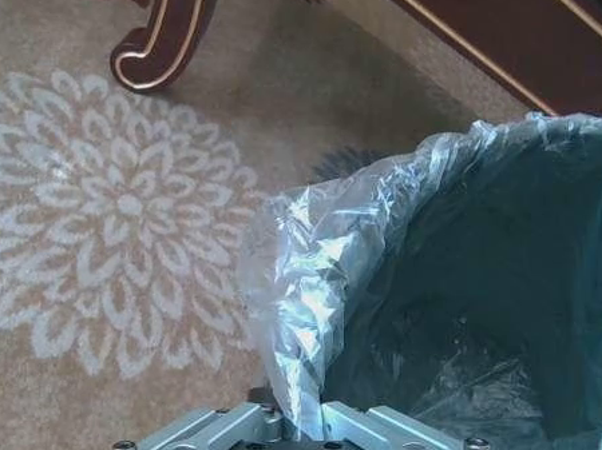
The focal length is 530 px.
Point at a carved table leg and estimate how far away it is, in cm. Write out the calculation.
Position in the image: (153, 55)
Opposite edges: (152, 6), (204, 31)
Size in pixels = sqrt((204 - 152)**2 + (31 - 6)**2) = 58 px
Actual size ~ 7.0 cm
Depth = focal length * actual size / size in pixels = 530 * 7.0 / 58 = 64.0 cm
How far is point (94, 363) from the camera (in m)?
0.53
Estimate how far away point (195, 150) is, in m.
0.75
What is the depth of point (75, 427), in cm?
49.2
